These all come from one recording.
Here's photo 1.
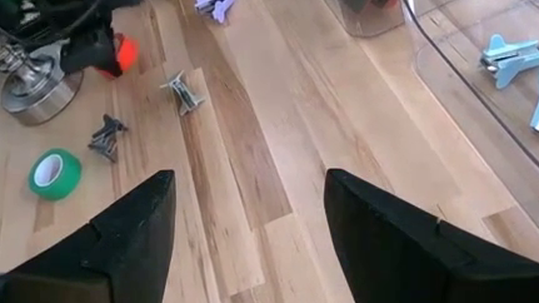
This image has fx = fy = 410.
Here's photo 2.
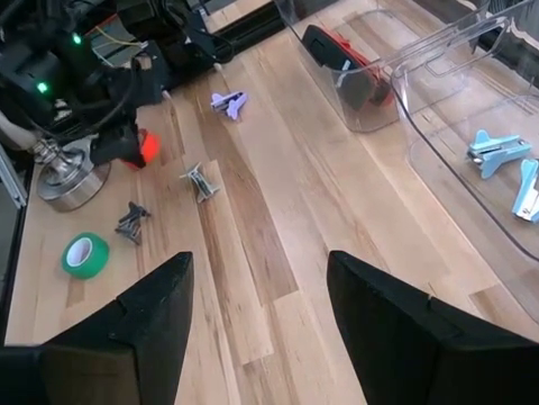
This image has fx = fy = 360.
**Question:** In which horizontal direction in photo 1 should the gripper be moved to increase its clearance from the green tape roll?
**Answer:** right

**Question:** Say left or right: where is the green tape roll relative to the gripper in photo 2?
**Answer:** left

